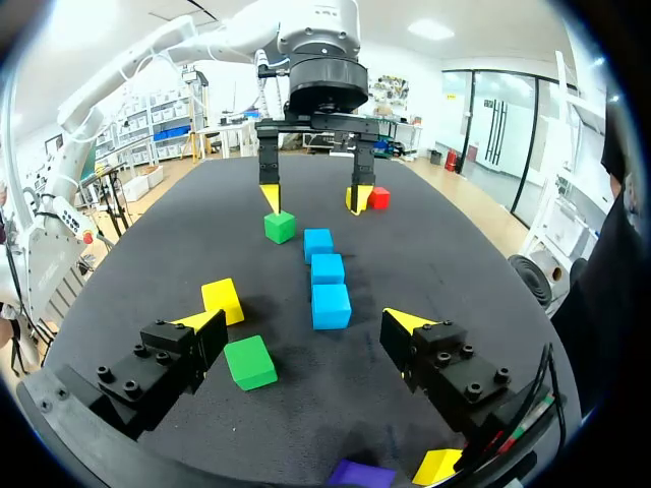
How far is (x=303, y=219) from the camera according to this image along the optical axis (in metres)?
0.334

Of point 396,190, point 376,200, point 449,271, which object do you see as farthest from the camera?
point 396,190

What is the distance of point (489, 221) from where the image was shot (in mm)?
2014

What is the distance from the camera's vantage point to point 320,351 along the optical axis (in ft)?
0.532

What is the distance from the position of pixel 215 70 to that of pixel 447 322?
4852 mm

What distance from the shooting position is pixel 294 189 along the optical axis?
43.0cm

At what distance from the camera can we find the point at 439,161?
387.2 cm

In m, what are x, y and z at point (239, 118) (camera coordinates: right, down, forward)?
(-0.875, -1.443, 2.238)

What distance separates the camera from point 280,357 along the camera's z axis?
15.5 centimetres

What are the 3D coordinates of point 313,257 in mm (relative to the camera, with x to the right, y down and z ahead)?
(2, 21, 217)

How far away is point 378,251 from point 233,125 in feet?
7.598

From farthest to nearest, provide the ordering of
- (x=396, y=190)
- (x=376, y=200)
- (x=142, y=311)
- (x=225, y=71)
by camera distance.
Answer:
(x=225, y=71) → (x=396, y=190) → (x=376, y=200) → (x=142, y=311)

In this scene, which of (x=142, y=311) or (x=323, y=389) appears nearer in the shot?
(x=323, y=389)

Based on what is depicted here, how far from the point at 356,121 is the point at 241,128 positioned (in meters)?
2.166

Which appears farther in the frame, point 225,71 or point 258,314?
point 225,71

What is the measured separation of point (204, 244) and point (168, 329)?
0.233 metres

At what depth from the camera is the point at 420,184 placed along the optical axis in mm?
501

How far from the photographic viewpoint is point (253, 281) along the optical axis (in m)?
0.226

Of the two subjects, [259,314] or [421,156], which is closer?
[259,314]

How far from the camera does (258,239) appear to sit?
287mm

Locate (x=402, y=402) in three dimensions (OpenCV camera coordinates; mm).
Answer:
(71, 129, 119)

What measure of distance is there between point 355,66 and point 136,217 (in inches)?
102.82

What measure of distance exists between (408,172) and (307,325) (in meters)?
0.569
